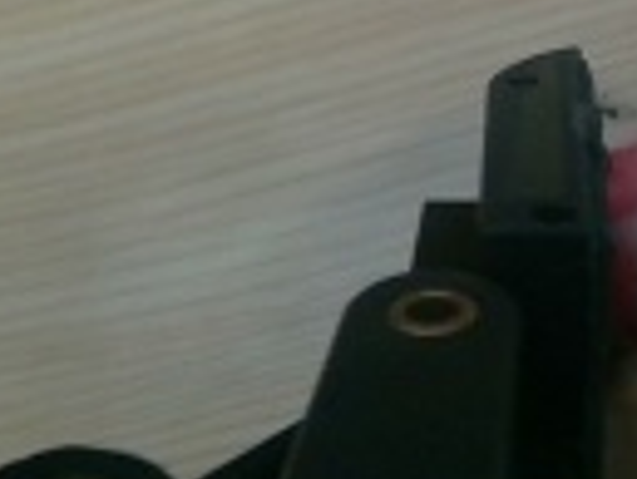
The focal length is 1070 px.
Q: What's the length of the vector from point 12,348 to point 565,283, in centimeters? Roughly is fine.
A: 8 cm.
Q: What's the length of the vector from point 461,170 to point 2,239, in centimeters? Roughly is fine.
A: 6 cm.
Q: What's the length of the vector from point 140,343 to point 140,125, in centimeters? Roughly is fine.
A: 3 cm.
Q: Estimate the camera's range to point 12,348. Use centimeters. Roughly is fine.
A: 13 cm.
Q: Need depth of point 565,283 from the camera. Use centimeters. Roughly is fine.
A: 8 cm.
